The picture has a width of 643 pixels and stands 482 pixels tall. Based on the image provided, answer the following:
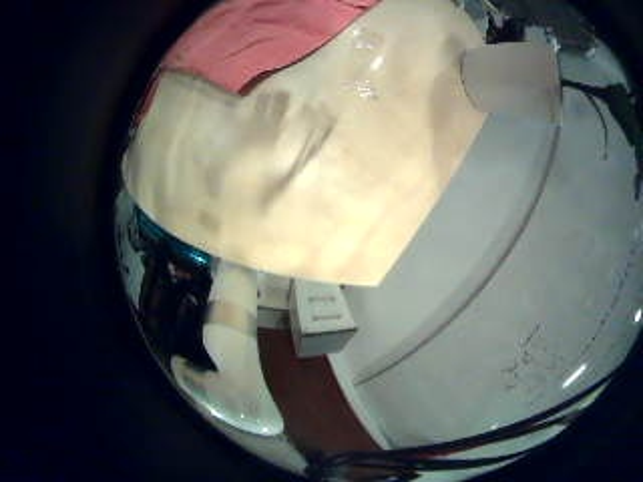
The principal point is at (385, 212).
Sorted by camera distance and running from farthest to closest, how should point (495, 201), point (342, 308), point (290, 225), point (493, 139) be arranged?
point (342, 308) → point (493, 139) → point (495, 201) → point (290, 225)

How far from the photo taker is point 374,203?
0.280m

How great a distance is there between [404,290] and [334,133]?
87.8cm

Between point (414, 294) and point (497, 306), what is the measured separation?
17.12 inches

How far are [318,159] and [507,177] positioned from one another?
807 mm

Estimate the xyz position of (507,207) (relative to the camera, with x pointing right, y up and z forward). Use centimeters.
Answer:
(56.2, 2.0, 57.6)

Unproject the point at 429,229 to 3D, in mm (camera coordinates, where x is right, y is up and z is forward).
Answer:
(250, -102, 844)

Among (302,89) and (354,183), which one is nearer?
(302,89)

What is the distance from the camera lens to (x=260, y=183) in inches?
6.70

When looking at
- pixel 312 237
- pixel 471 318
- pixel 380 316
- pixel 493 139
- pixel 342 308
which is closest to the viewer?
pixel 312 237

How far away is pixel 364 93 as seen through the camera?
0.184 metres

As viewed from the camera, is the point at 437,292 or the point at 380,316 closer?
the point at 437,292

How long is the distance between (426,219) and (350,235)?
2.177 ft

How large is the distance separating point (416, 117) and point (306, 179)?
21.4cm

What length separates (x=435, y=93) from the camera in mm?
231

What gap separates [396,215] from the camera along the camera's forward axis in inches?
12.59

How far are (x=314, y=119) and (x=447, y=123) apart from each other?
0.256 m

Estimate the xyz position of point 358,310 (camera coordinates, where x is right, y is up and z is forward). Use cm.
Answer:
(-20.8, -76.2, 103.5)

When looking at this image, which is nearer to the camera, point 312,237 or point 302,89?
point 302,89

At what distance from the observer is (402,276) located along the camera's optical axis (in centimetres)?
87.2

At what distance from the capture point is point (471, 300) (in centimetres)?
57.1

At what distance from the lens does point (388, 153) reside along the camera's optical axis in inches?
9.75

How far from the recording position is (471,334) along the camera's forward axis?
0.499 metres
